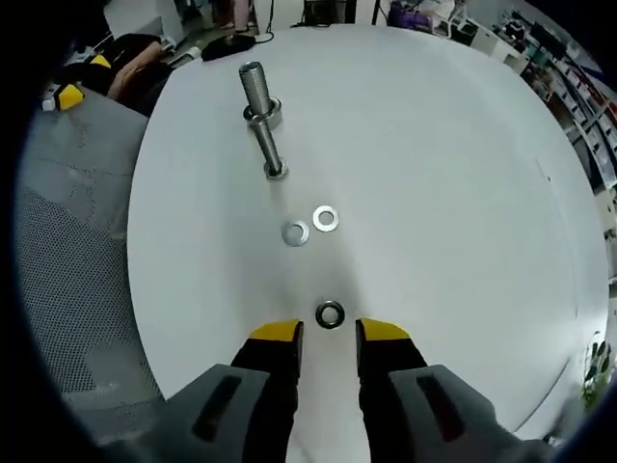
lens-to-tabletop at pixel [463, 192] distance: 15.0 centimetres
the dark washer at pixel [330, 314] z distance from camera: 12.5 centimetres
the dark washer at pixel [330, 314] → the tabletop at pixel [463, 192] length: 15.4 centimetres
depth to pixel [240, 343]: 12.0 centimetres
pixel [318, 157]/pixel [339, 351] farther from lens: pixel [318, 157]
